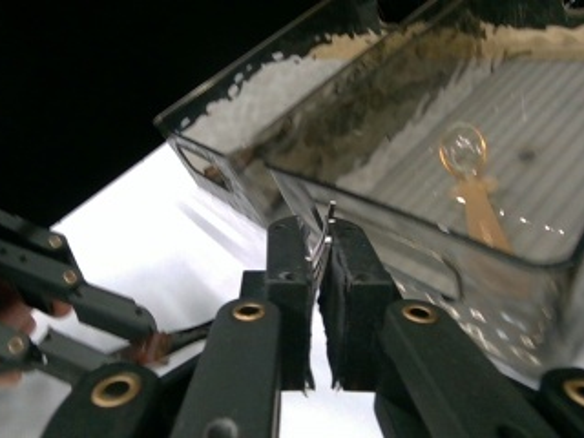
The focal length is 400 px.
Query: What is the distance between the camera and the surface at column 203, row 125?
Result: About 0.387 meters from the camera.
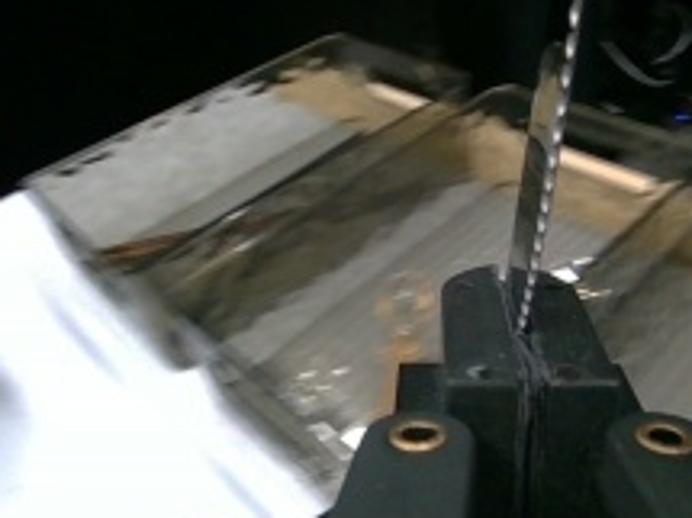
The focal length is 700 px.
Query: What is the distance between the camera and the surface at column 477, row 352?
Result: About 0.084 meters from the camera.
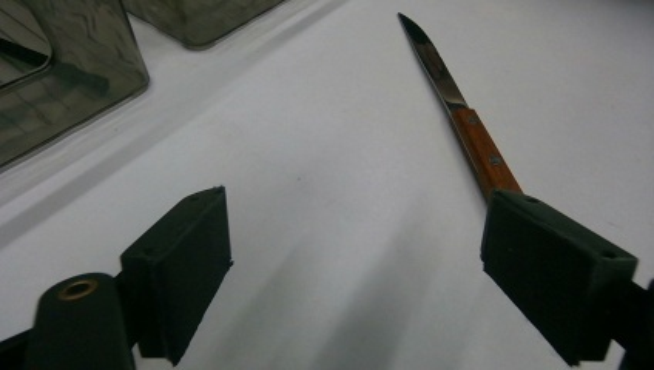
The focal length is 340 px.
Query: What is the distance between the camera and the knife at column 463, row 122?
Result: About 0.170 meters from the camera.
